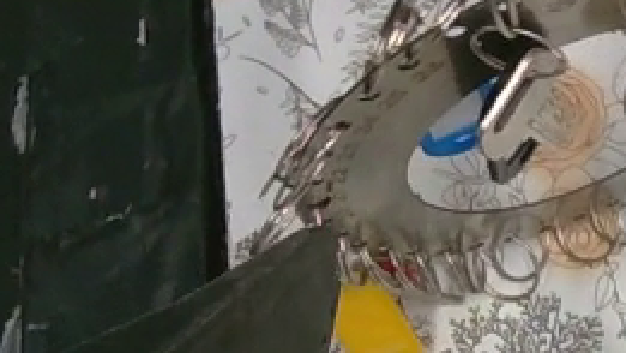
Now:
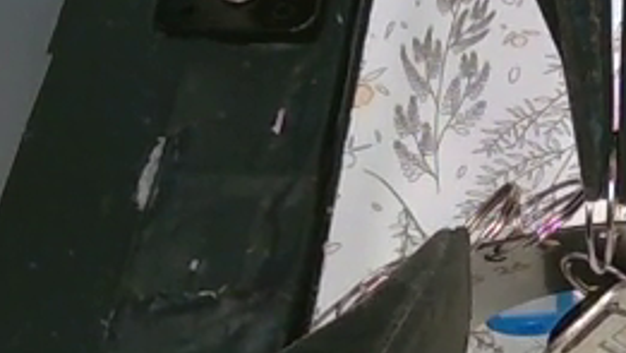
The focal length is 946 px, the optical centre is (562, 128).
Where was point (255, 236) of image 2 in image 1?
[147, 150]
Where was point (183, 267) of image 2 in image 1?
[82, 199]
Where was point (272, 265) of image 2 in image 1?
[172, 173]
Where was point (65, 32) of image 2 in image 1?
out of view
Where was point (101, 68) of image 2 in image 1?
out of view
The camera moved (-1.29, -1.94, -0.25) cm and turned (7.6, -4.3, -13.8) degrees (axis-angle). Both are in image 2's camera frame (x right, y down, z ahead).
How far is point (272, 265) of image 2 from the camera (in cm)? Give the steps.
Match in image 1: (172, 173)
Lens distortion: small
Corrected for the turn = (172, 173) rotated by (-7.6, 4.3, 13.8) degrees = (235, 211)
Disparity in y = 211 - 265 = -54 px
Pixels from centre = 211 - 128 = 83 px
Depth = (focal length * move down - pixels from centre * move ahead) / disparity = (946 * (-1.94) - 83 * (-0.25)) / (-54) = (-1835.24 - (-20.75)) / (-54) = -1814.49 / (-54) = 33.6 cm
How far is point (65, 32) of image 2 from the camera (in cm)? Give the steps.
Match in image 1: out of view, so can't triangulate
Depth by eye ≈ 39.2 cm
